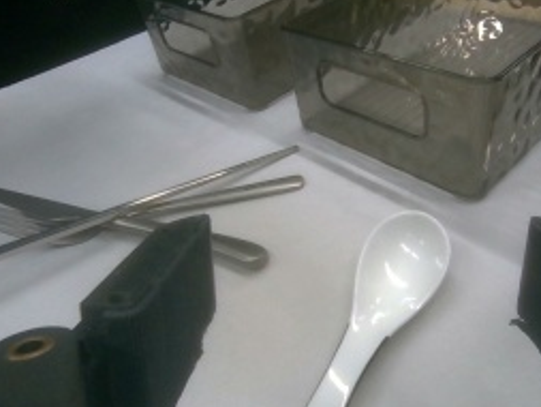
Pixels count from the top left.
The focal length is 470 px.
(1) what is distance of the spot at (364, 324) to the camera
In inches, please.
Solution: About 7.9 inches
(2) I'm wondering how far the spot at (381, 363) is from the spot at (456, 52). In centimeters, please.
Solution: About 30.5 centimeters
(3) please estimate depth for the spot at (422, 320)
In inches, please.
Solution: About 8.1 inches
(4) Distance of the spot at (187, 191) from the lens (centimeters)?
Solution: About 32.1 centimeters
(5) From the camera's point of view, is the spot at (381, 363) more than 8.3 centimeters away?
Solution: Yes
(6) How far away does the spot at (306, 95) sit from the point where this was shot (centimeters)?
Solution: About 32.2 centimeters
